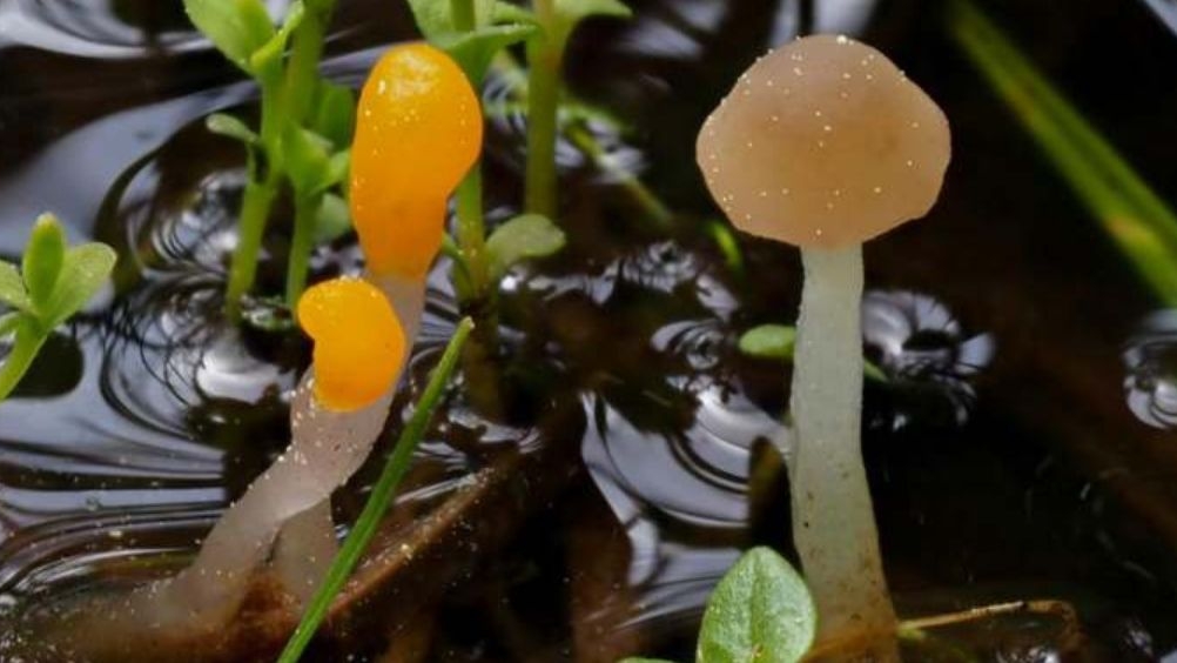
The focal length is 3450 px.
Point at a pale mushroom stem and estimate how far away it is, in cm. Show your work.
Pixel: (281, 490)
Opposite edges: (183, 627), (423, 285)
Size in the image = √((423 - 183)² + (627 - 285)²) = 418 px
Actual size ≈ 2.0 cm
Distance from the camera = focal length × actual size / size in the image = 3450 × 2.0 / 418 = 16.5 cm
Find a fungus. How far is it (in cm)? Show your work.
Pixel: (348, 339)
Opposite edges: (215, 628), (454, 65)
Size in the image = √((454 - 215)² + (628 - 65)²) = 612 px
Actual size ≈ 2.7 cm
Distance from the camera = focal length × actual size / size in the image = 3450 × 2.7 / 612 = 15.2 cm
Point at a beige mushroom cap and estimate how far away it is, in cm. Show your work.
Pixel: (822, 145)
Opposite edges: (698, 151), (948, 138)
Size in the image = √((948 - 698)² + (151 - 138)²) = 250 px
Actual size ≈ 1.1 cm
Distance from the camera = focal length × actual size / size in the image = 3450 × 1.1 / 250 = 15.2 cm
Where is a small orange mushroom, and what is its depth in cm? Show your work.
Pixel: (410, 156)
Opposite edges: (391, 273), (426, 45)
Size in the image = √((426 - 391)² + (273 - 45)²) = 231 px
Actual size ≈ 1.0 cm
Distance from the camera = focal length × actual size / size in the image = 3450 × 1.0 / 231 = 14.9 cm
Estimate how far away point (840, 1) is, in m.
0.208
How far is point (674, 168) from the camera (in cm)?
19.8
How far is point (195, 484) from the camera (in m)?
0.177
